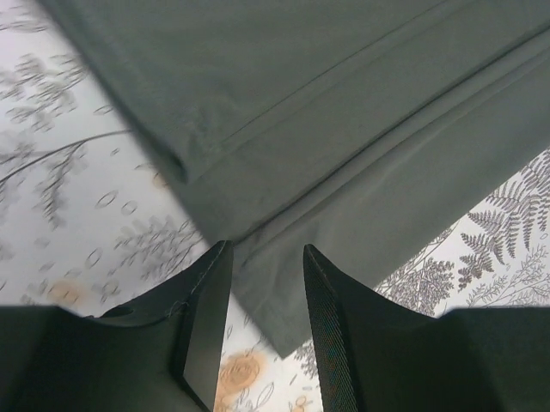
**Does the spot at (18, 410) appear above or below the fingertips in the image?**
Below

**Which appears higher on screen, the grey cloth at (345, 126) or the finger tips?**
The grey cloth at (345, 126)

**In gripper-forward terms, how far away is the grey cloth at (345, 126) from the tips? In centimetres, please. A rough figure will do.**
Roughly 9 centimetres

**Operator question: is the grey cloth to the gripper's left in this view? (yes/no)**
No

